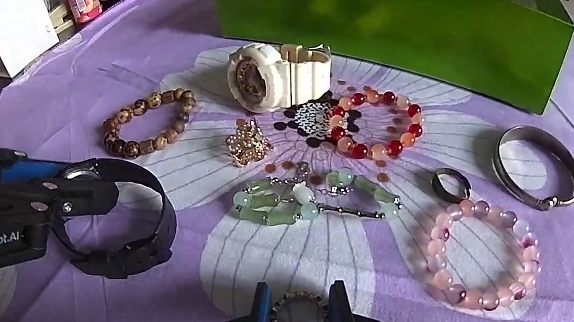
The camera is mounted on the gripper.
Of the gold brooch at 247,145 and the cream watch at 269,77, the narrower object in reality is the gold brooch.
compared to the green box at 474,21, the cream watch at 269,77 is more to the left in this shot.
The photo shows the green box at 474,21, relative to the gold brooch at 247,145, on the right.
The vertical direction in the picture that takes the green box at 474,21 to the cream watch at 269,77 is down.
